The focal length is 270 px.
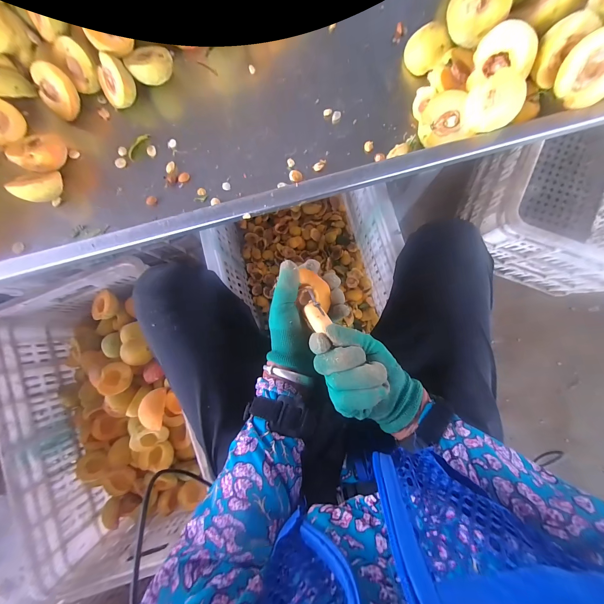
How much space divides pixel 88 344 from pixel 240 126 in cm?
53.5

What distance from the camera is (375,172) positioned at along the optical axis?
12.30 inches

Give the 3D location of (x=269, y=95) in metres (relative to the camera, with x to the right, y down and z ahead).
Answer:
(-0.048, -0.305, 0.396)

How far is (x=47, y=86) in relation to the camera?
1.221 ft

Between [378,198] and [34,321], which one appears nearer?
[378,198]

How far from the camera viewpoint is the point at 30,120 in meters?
0.405

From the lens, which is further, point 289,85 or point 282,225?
point 282,225

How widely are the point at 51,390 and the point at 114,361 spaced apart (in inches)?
7.36

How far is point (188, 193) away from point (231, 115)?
0.134 metres

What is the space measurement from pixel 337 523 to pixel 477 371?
0.250 m

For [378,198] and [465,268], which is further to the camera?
[378,198]

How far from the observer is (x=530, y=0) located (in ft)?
1.038

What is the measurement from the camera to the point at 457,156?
1.014 ft

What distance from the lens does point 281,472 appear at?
26.0 centimetres

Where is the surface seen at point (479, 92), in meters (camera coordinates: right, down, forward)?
(0.197, -0.233, 0.298)

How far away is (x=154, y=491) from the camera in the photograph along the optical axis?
0.551m

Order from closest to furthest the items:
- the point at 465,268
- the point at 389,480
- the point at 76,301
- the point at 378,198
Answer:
the point at 389,480, the point at 465,268, the point at 378,198, the point at 76,301

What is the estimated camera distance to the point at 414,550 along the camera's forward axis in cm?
13.5

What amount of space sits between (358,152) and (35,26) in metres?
0.478

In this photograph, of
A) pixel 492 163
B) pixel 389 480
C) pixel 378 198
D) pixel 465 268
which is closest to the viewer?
pixel 389 480

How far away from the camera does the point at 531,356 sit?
2.291 feet

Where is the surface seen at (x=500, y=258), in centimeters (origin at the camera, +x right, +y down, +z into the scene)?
(48.5, -10.7, 65.5)

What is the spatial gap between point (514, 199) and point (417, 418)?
0.453m
